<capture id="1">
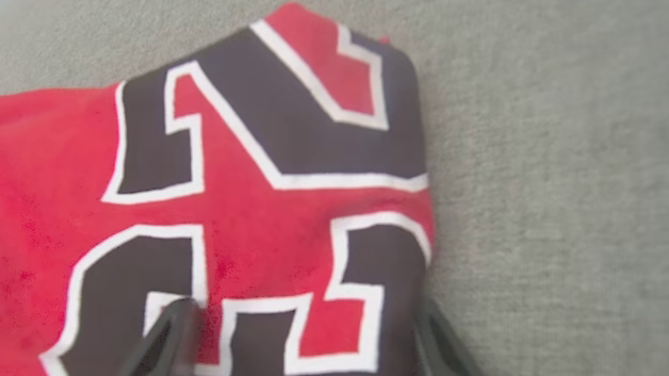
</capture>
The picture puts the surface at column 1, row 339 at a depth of 4.6 in.
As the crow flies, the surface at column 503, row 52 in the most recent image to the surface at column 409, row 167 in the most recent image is 1.4 in.
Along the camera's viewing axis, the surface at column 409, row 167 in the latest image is 4.1 in out.
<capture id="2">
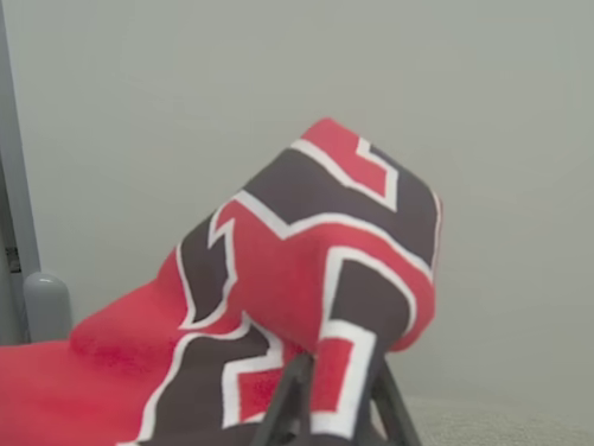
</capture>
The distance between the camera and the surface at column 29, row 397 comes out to 4.9 in.
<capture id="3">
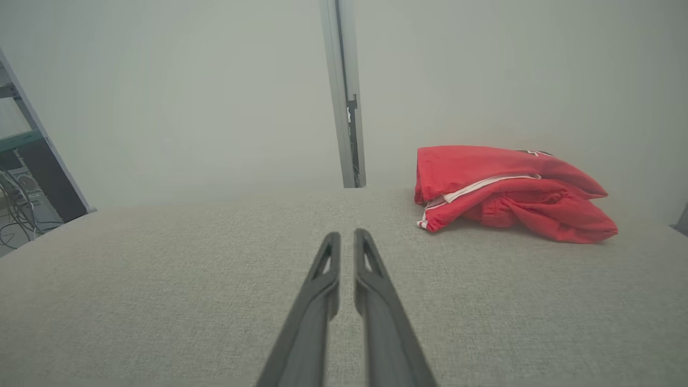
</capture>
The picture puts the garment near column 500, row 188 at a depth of 11.8 in.
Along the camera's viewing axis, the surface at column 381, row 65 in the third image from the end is 4.4 in out.
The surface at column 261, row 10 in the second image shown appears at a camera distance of 15.9 in.
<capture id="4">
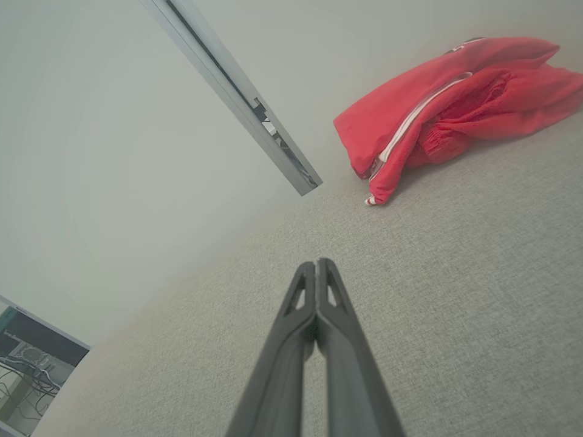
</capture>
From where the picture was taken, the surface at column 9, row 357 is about 50.4 in away.
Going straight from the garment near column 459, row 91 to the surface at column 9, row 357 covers 72.7 in.
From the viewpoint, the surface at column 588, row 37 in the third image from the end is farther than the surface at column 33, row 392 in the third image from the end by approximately 11.4 in.
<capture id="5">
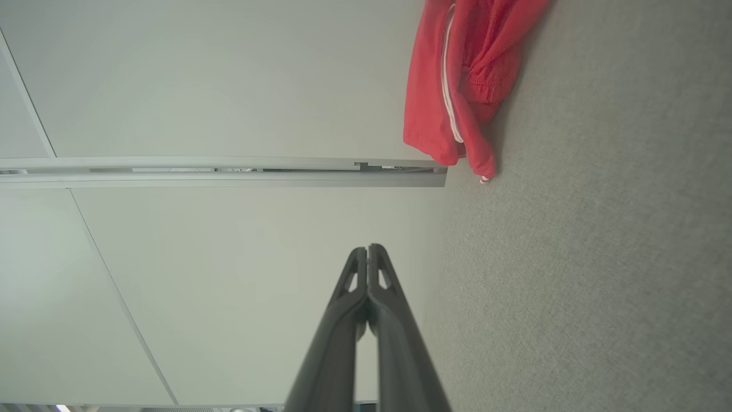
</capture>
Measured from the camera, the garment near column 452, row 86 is 9.7 in away.
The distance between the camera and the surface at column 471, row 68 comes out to 9.3 in.
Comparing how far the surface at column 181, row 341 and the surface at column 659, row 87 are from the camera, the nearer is the surface at column 659, row 87.
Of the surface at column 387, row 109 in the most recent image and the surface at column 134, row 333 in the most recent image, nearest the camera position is the surface at column 387, row 109 in the most recent image.
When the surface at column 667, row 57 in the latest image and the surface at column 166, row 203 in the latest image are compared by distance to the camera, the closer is the surface at column 667, row 57 in the latest image.
